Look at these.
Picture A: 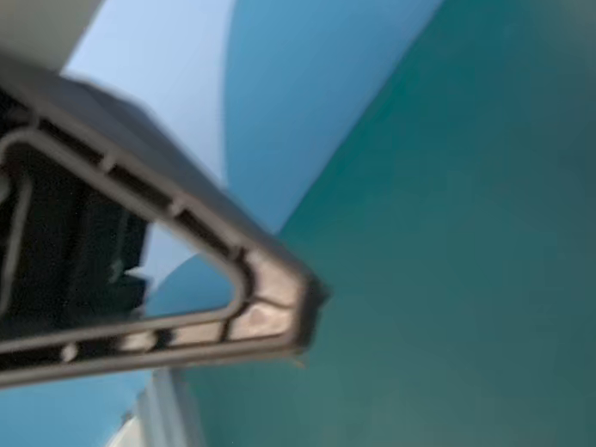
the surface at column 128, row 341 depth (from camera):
0.121 metres
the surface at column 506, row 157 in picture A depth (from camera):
0.434 metres
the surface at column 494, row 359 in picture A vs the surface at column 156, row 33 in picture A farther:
The surface at column 156, row 33 in picture A
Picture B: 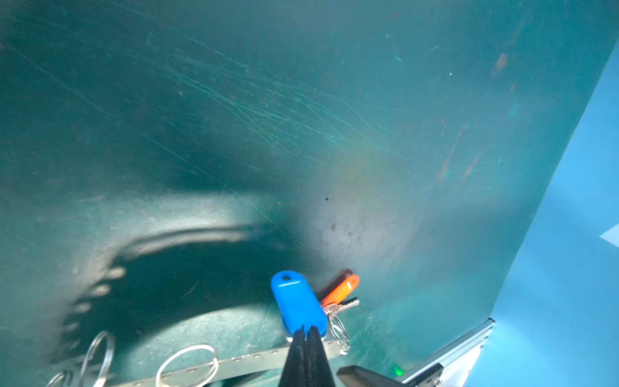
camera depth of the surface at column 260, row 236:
0.147 metres
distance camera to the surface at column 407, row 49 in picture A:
0.689 metres
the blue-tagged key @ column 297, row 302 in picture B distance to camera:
0.122 metres
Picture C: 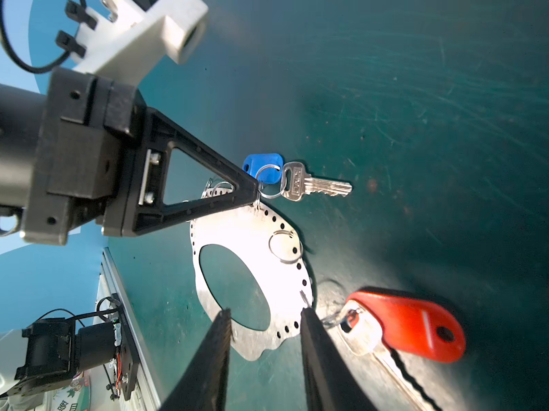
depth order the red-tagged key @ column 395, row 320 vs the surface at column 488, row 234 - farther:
The red-tagged key @ column 395, row 320
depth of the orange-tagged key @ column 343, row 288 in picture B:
0.201 metres
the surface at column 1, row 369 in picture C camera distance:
0.292 metres
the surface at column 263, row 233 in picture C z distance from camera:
0.182 metres
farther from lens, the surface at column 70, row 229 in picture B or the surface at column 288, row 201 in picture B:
The surface at column 288, row 201 in picture B
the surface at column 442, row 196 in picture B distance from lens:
0.234 metres
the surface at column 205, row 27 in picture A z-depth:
0.673 metres
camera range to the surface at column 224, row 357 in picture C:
0.084 metres
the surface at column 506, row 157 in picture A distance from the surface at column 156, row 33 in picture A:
0.406 metres
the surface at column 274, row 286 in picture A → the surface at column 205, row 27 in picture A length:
0.610 metres
